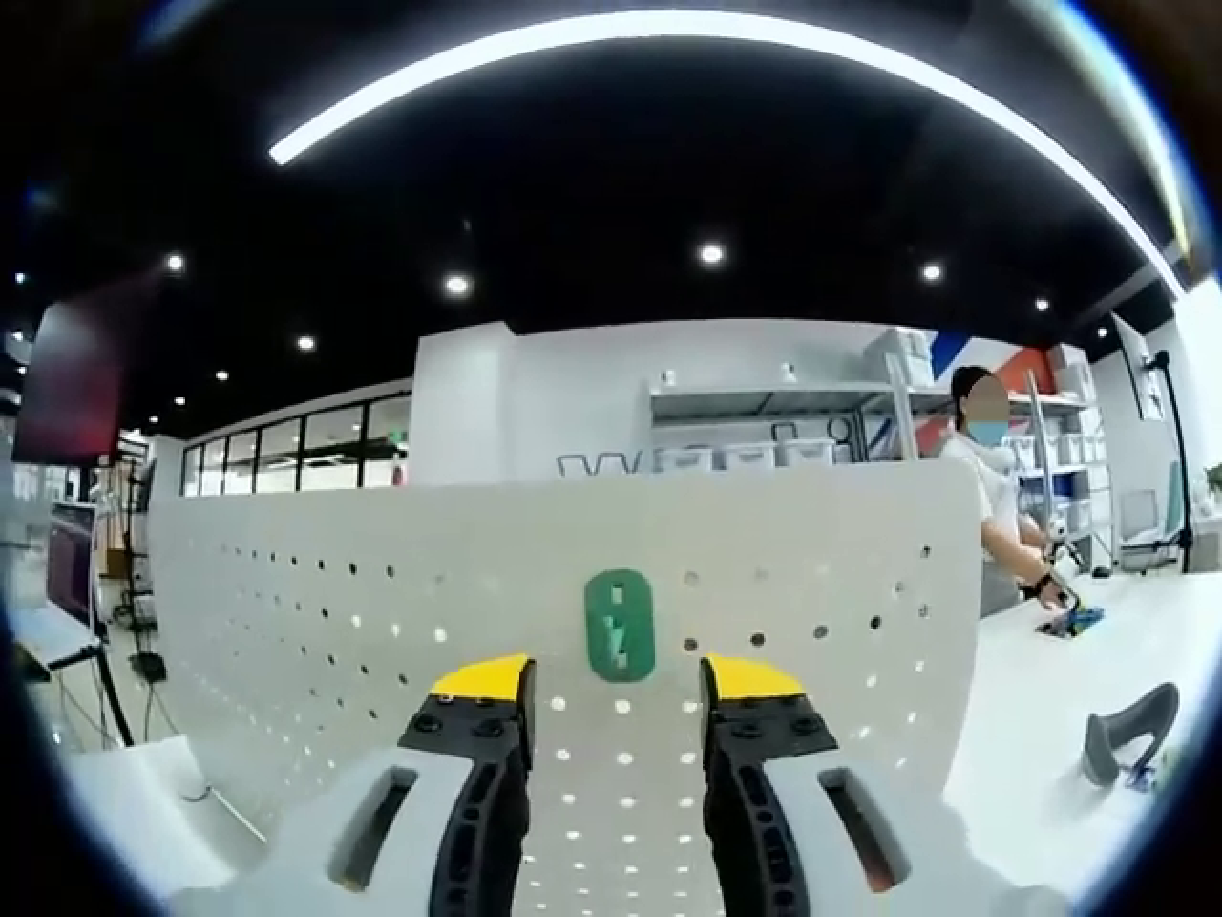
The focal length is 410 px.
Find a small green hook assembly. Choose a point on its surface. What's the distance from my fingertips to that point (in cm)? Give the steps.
Where the fingertips would meet: pixel (650, 638), depth ~ 12.8 cm
Small green hook assembly: pixel (619, 625), depth ~ 14.3 cm
Ahead = object depth - fingertip depth = 14.3 - 12.8 = 1.5 cm
Right of the fingertips ~ -1.0 cm
Down from the fingertips ~ 0.1 cm
Straight-line distance = sqrt(ahead**2 + right**2 + down**2) = sqrt(1.5**2 + (-1.0)**2 + 0.1**2) = 1.8 cm
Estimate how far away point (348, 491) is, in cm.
16.6
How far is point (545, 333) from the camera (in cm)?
285.0
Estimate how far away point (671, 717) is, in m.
0.14
